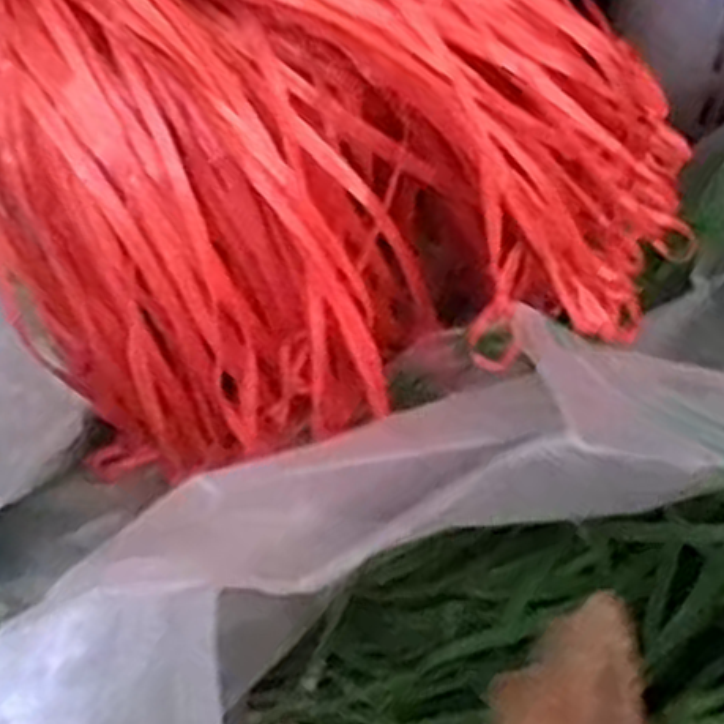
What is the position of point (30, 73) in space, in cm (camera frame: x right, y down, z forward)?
(-10.4, -9.0, 39.2)

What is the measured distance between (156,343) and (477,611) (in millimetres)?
198

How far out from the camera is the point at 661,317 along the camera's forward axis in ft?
1.644

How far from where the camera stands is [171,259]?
0.413m

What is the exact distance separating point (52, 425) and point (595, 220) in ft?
0.831

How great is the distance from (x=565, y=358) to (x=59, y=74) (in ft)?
0.611

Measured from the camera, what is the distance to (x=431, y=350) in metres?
0.459

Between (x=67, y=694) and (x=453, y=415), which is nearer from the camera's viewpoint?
(x=67, y=694)

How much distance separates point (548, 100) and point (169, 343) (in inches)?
6.33

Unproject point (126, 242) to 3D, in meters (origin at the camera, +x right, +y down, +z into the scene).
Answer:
(-0.079, -0.040, 0.414)

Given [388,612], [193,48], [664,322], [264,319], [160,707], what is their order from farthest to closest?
[388,612], [664,322], [264,319], [193,48], [160,707]

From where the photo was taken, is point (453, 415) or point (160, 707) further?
point (453, 415)

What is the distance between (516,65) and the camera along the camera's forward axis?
0.403 m

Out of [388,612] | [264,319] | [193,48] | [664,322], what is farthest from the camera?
[388,612]

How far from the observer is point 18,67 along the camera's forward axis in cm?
39.2

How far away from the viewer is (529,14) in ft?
1.343

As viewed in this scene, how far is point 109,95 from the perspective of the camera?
38.8 centimetres

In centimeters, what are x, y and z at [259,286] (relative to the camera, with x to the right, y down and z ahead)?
(-3.6, -2.6, 42.9)

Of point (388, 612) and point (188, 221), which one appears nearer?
point (188, 221)

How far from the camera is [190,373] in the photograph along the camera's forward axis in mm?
455

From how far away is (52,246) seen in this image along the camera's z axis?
431 mm
